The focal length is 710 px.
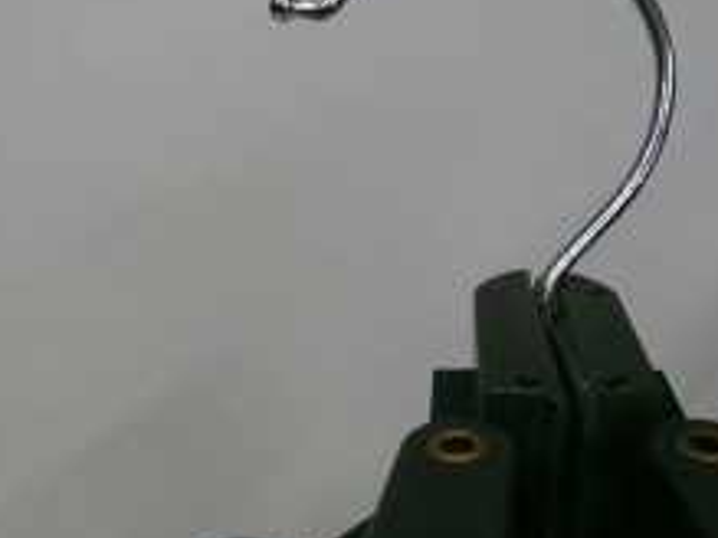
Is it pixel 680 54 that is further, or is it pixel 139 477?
pixel 680 54

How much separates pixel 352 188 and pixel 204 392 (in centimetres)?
8.3

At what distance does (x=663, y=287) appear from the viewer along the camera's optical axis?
0.705ft

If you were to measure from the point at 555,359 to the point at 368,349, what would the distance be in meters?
0.118

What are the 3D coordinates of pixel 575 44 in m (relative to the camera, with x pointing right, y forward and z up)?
(0.090, 0.288, 0.093)

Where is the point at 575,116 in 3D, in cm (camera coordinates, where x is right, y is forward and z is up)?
(8.2, 26.2, 5.8)

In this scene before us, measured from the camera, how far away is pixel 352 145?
0.251 m

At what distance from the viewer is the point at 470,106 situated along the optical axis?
0.866 feet

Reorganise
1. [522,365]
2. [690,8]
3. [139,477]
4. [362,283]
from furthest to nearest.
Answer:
1. [690,8]
2. [362,283]
3. [139,477]
4. [522,365]

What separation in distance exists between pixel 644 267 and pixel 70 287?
17.3cm

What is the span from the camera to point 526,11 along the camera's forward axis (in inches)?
11.81

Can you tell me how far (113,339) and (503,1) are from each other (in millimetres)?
210

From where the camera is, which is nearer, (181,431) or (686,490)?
(686,490)

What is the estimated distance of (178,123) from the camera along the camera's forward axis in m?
0.257

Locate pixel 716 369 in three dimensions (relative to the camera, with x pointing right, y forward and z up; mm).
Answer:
(106, 197, -30)

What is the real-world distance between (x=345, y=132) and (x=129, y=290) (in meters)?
0.090

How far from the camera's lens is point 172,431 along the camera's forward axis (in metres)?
0.189

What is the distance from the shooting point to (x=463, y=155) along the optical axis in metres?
0.249

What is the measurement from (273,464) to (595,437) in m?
0.122

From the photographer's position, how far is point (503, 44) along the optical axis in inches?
11.28

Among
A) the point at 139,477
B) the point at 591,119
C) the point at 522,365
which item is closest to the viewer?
the point at 522,365

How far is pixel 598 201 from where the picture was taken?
0.775ft

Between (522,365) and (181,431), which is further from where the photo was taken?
(181,431)
